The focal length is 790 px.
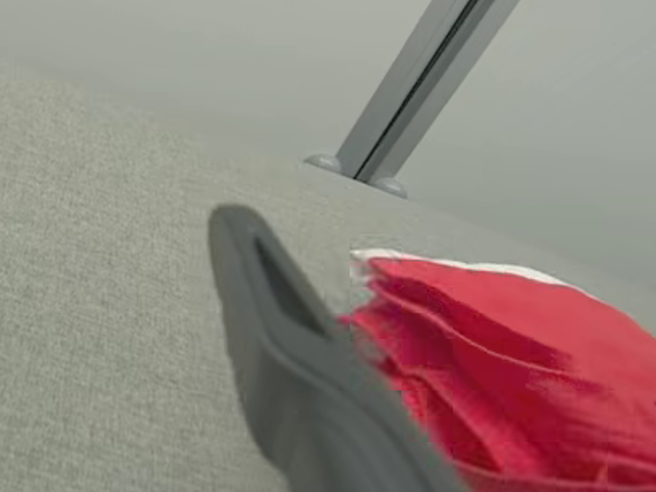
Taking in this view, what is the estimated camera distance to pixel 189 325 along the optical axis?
299 mm

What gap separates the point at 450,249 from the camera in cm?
45.8

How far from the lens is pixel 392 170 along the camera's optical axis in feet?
2.74

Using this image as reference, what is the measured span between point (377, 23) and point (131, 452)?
1.878ft

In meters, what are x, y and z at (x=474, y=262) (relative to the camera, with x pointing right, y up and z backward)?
(0.073, -0.007, -0.458)

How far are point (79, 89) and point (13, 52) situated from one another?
0.34 meters

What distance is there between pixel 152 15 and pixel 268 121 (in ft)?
0.51

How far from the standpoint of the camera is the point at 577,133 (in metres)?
0.83

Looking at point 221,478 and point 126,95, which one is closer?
point 221,478

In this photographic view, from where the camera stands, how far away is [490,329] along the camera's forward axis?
0.28 metres

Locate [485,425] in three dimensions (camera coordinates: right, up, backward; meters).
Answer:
(0.044, -0.052, -0.262)

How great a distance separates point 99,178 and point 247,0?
0.40 metres

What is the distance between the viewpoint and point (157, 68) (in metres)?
0.73

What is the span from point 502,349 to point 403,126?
54.6 centimetres

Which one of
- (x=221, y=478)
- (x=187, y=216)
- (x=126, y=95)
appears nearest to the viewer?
(x=221, y=478)

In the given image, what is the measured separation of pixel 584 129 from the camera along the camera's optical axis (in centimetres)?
83.1

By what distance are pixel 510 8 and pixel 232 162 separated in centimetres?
41.0

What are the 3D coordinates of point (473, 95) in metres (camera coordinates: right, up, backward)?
(0.131, 0.142, -0.798)

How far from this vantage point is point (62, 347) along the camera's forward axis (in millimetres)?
259

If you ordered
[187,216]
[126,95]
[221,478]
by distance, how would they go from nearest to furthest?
[221,478] < [187,216] < [126,95]

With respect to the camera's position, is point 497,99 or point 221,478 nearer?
point 221,478

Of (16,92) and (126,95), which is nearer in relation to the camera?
(16,92)

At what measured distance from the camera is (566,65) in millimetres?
787
